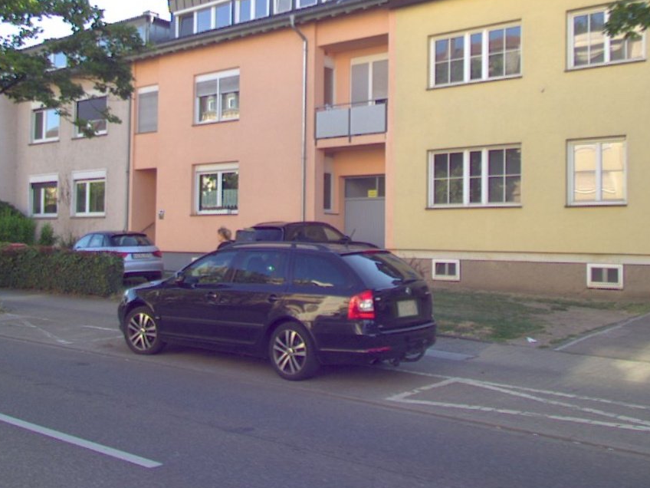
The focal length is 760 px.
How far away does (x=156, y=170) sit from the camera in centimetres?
2667

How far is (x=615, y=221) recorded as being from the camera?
1749 centimetres

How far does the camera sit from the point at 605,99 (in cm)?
1761

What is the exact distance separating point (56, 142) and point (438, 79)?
57.1ft

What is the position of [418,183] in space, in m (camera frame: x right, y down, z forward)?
(2.46, -1.57, 20.43)

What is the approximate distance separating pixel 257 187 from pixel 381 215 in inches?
156

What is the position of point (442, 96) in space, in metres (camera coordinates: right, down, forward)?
(3.03, -3.74, 20.00)

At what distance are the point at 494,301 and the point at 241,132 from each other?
11.4 meters

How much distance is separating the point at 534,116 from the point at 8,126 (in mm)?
23255

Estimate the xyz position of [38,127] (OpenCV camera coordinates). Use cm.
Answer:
(-1301, -511, 3362)

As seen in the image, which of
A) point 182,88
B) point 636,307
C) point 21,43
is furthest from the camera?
point 182,88

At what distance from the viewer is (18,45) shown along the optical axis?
40.9ft

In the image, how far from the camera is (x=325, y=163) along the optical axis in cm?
2326

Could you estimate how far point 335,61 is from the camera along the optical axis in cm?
2345

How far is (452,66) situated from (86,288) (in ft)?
35.3

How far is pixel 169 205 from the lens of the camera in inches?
1036

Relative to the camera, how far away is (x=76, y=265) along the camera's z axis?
17.5 m

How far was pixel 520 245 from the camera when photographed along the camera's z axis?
18.8 metres

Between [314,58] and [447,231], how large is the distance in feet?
21.8

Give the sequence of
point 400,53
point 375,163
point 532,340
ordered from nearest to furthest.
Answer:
point 532,340 → point 400,53 → point 375,163

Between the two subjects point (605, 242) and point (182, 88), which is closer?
point (605, 242)

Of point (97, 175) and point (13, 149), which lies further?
point (13, 149)

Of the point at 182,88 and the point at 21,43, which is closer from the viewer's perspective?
the point at 21,43
